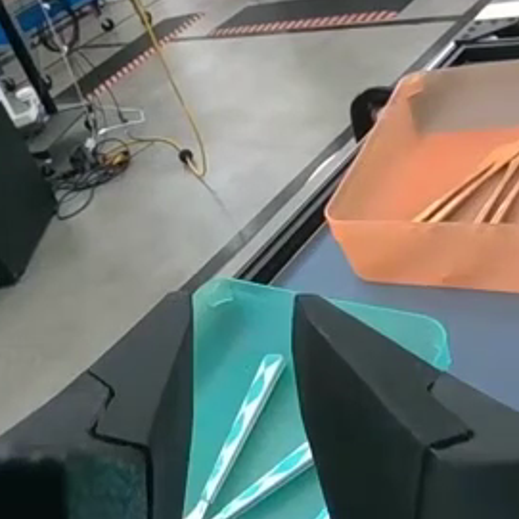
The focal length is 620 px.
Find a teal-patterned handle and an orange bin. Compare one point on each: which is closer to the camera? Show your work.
Teal-patterned handle: pixel (269, 370), depth: about 44.8 cm
Orange bin: pixel (460, 110), depth: about 62.2 cm
Depths: 44.8 < 62.2
Closer: teal-patterned handle
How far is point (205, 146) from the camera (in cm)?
287.6
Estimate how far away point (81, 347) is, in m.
1.968
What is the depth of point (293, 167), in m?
2.429
